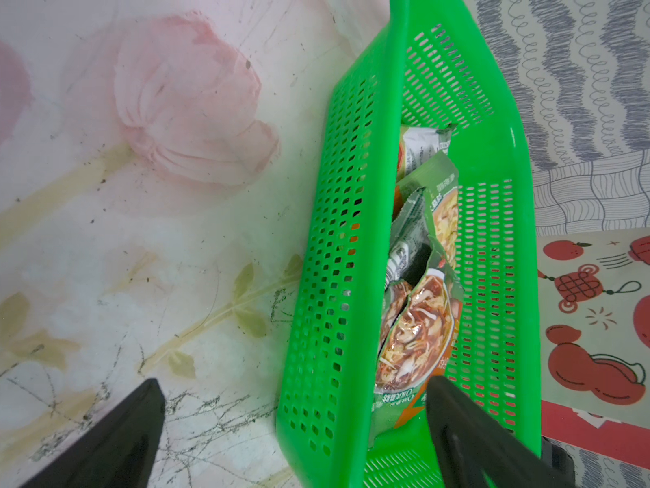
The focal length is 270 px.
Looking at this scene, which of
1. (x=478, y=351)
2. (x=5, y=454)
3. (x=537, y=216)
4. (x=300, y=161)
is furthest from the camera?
(x=537, y=216)

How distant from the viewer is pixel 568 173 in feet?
1.848

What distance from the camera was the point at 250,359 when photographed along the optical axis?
0.602ft

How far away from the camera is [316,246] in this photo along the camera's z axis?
7.77 inches

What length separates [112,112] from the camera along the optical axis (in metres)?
0.135

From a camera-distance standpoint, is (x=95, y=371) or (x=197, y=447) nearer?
(x=95, y=371)

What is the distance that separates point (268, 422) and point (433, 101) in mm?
314

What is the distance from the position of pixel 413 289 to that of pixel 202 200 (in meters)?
0.161

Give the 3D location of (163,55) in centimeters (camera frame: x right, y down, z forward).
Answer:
(-10.0, -10.9, 15.6)

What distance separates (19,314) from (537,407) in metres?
0.384

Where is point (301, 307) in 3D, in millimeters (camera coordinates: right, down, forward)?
(-18, 42, 194)

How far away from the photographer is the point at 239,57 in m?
0.193

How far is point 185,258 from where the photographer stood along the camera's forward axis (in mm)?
158

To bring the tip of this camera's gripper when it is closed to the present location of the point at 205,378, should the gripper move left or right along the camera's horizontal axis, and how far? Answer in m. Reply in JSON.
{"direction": "left", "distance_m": 0.063}

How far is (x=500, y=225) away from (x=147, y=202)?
13.53 inches

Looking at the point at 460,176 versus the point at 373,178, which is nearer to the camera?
the point at 373,178

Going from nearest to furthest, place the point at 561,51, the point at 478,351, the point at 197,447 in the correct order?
1. the point at 197,447
2. the point at 478,351
3. the point at 561,51

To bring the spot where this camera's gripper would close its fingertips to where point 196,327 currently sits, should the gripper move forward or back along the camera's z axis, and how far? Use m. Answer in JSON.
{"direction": "forward", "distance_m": 0.064}

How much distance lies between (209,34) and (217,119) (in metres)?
0.055

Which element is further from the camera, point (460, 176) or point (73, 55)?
point (460, 176)

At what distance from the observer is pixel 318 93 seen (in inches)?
9.69

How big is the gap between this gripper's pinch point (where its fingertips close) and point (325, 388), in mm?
54

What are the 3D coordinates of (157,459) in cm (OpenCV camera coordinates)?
(-9.2, 11.0, 14.2)

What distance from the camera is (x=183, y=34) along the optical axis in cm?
16.5

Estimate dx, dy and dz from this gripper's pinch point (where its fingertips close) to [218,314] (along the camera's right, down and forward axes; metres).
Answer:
(-0.058, -0.006, 0.074)

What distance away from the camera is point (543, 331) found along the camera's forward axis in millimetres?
328

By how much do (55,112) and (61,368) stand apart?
0.116 metres
